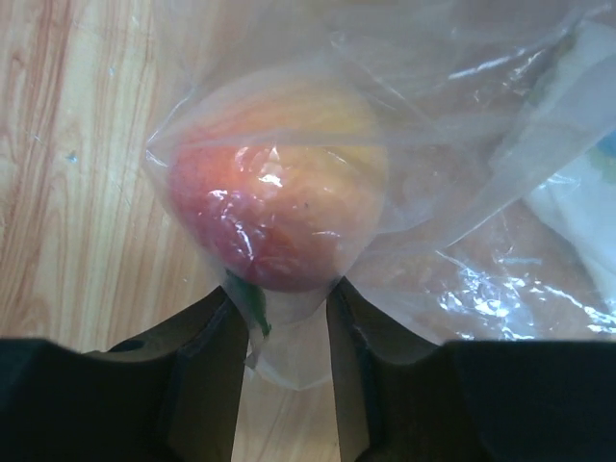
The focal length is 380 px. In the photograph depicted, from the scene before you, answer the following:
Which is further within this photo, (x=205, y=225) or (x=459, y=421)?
(x=205, y=225)

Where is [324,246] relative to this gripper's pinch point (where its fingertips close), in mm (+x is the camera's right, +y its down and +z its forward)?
(14, -12, 2)

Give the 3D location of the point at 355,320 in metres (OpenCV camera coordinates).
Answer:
(0.012, 0.023, 0.091)

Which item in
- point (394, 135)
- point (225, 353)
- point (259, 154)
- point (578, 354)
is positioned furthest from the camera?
point (394, 135)

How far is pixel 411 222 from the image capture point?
0.175 metres

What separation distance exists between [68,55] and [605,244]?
250mm

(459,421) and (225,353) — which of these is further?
(225,353)

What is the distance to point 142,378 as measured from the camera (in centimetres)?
4.9

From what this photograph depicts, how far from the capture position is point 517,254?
18.8cm

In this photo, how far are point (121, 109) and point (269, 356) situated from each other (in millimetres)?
126

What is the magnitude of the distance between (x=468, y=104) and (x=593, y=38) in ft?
0.184

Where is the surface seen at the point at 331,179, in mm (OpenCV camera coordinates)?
(10, -20, 150)

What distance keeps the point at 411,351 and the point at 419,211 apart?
4.48 inches

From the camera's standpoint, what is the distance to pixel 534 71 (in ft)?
0.551

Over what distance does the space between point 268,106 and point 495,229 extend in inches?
4.83

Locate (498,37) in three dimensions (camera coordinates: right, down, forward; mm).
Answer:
(85, -85, 164)

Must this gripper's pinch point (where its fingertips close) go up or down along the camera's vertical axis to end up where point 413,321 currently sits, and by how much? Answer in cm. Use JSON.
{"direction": "down", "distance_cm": 2.8}

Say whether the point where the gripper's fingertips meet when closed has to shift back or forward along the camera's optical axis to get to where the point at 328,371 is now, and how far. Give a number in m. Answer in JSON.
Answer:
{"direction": "forward", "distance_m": 0.039}

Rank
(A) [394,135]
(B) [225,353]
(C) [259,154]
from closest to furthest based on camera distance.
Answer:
(B) [225,353], (C) [259,154], (A) [394,135]

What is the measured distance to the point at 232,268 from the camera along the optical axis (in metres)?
0.142

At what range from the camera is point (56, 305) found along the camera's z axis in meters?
0.160

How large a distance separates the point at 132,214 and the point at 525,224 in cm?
18.4

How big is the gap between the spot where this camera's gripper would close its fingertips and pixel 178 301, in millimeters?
56

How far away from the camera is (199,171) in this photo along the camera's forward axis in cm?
14.0

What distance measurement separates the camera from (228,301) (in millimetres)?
105

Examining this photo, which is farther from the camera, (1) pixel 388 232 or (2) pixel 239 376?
(1) pixel 388 232

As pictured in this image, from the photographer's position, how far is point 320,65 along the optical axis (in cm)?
15.6
